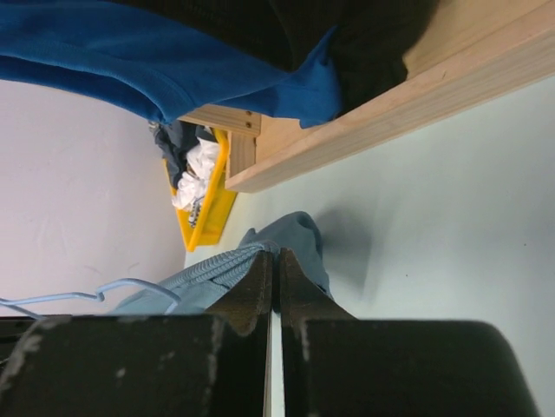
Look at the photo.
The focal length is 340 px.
Along the depth axis, the spot at (101, 248) lies beyond the spot at (381, 273) by 53.2 centimeters.
The spot at (40, 131) lies at roughly 76.9 centimeters from the camera.
Along the depth axis, the spot at (313, 76) lies beyond the spot at (290, 261) by 20.5 centimeters.
The camera's distance to the spot at (0, 229) is greater than its distance to the spot at (342, 127) by 43.0 centimeters.
Going straight from the spot at (313, 76) to the spot at (342, 127) covers 5.7 centimeters.
The direct distance between the spot at (0, 229) and the spot at (290, 261) works out to 89.6 centimeters.
